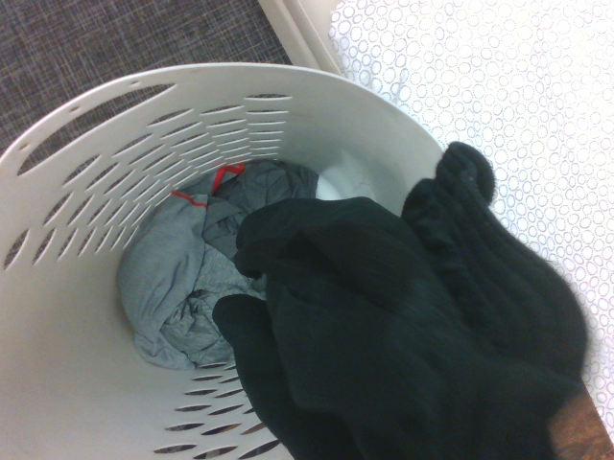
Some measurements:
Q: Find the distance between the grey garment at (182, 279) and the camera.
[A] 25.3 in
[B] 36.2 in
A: [B]
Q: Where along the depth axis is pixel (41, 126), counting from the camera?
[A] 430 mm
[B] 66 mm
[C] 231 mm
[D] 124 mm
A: [A]
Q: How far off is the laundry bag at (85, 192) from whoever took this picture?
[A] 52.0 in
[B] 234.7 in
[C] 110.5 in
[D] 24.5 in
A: [D]
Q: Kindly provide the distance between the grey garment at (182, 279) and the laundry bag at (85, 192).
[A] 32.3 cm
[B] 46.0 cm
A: [A]
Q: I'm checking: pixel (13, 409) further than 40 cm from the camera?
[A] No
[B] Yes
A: [B]
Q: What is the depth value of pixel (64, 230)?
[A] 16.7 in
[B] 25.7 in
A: [B]
